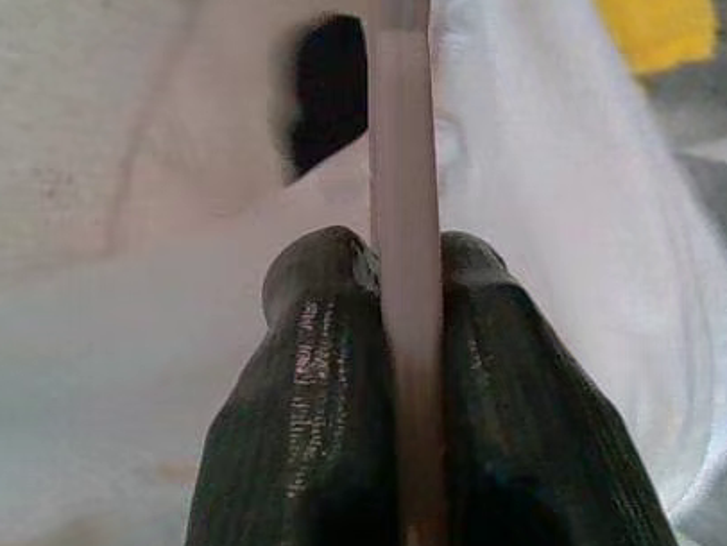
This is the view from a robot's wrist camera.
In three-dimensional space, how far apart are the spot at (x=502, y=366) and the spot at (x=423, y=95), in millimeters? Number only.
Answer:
36
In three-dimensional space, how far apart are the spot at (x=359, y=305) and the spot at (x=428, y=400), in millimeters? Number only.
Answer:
11
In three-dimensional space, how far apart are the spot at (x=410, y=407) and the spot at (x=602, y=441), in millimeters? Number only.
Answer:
17
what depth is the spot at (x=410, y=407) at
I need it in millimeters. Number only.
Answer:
67
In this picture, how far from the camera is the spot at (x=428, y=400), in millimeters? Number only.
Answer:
67
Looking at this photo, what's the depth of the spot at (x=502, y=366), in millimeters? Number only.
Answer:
64
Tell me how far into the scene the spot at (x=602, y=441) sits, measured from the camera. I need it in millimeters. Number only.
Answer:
61
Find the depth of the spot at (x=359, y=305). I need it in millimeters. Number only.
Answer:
71
